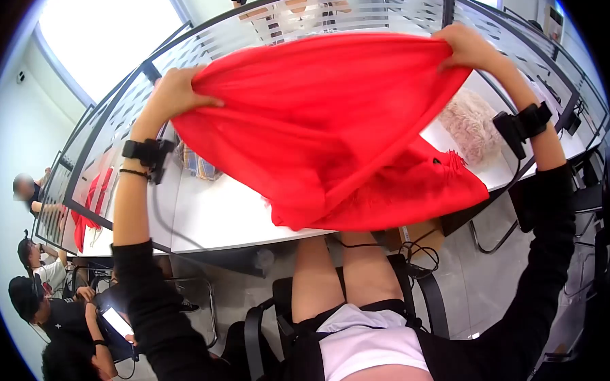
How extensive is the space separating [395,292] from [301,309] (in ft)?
0.900

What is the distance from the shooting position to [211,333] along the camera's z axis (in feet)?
3.005

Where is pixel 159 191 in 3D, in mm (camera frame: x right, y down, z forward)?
(-393, 1, 471)

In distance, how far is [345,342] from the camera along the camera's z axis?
9.24 inches

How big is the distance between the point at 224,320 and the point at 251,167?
3.785 feet

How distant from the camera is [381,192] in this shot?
17.17 inches

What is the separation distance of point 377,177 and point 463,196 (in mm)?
221

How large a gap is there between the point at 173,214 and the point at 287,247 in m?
0.616

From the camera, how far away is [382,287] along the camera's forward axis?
0.505m

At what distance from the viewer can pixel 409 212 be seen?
398mm

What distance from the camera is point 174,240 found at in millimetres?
476

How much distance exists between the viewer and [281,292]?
61.9 cm

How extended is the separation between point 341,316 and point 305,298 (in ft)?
0.496

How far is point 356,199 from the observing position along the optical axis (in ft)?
1.441

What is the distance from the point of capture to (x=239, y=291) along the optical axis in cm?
116.0

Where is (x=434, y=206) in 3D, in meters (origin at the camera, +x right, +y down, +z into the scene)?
(0.281, 0.033, 0.391)

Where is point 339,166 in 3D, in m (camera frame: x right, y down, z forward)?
(0.073, -0.049, 0.430)
